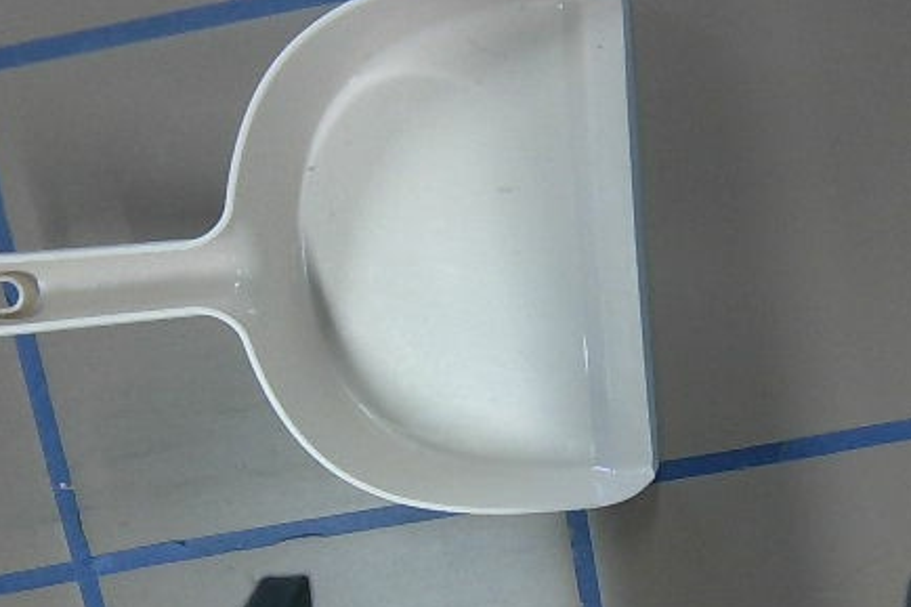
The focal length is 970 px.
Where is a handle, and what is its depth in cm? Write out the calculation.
Location: (74, 288)
Edges: (56, 251), (64, 329)
Span in the image = sqrt((64 - 56)^2 + (329 - 251)^2) = 78 px
Actual span ≈ 3.2 cm
Distance from the camera = focal length * actual span / span in the image = 970 * 3.2 / 78 = 39.8 cm
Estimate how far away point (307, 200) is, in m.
0.448
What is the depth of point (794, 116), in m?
0.440
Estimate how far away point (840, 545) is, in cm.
45.7
